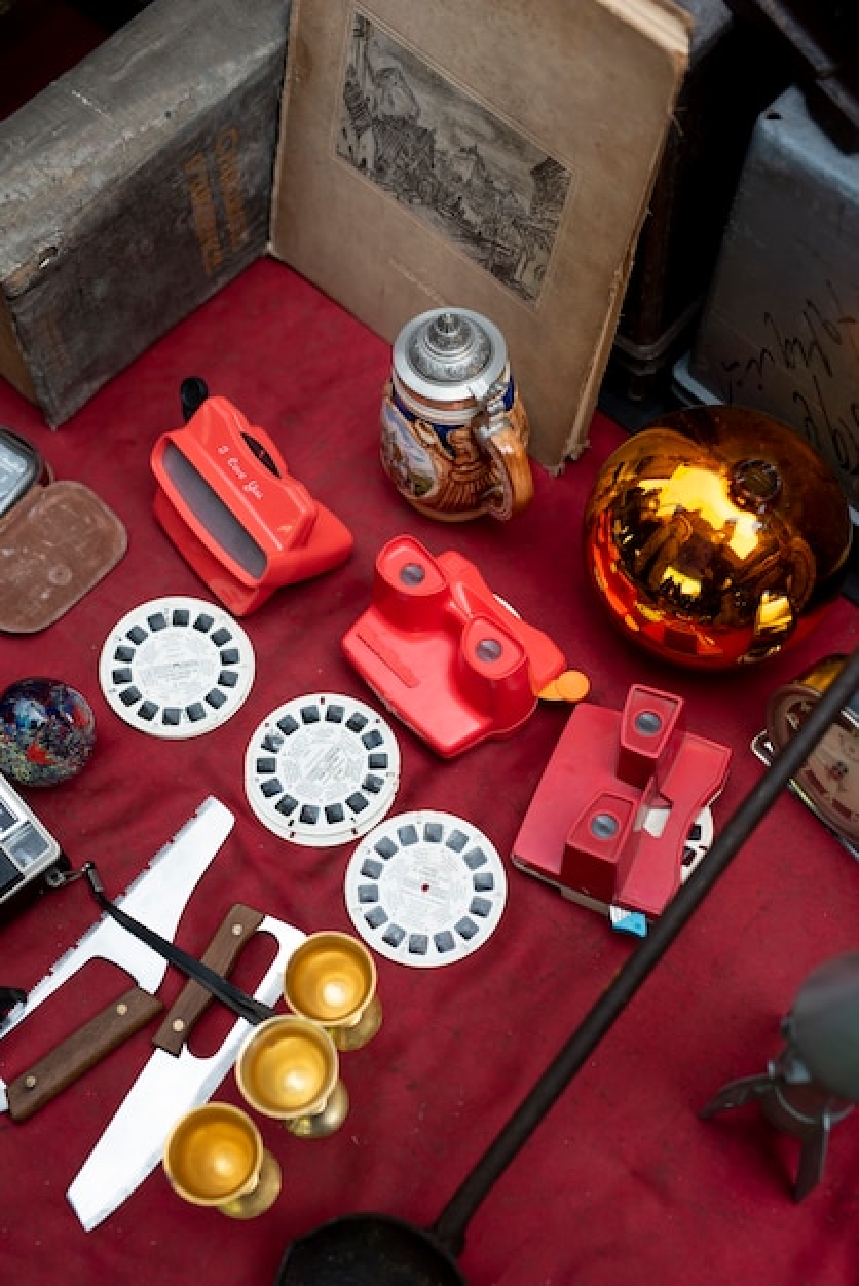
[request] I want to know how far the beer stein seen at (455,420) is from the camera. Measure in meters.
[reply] 1.384 m or so.
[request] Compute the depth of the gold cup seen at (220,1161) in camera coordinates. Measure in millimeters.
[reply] It's 1230 mm away.
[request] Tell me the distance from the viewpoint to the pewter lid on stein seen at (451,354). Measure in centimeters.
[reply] Depth: 137.1 cm.
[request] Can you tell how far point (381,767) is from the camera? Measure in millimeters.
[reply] Maybe 1400 mm.
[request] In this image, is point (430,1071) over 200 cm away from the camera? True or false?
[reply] False.
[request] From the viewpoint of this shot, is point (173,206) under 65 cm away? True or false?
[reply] False.
